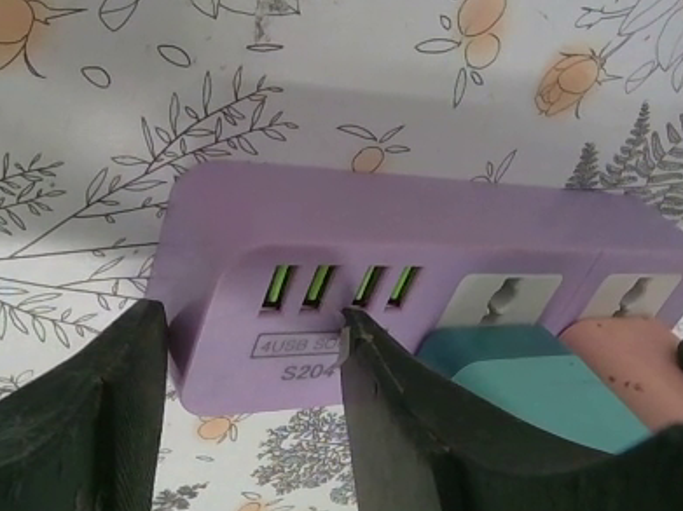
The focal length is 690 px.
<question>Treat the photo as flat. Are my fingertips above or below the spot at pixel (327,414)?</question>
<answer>above</answer>
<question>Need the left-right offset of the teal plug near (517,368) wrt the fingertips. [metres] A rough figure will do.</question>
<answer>right by 0.06 m</answer>
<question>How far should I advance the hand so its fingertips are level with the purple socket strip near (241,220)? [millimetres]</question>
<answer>6 mm</answer>
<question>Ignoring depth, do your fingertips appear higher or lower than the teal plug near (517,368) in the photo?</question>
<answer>higher</answer>
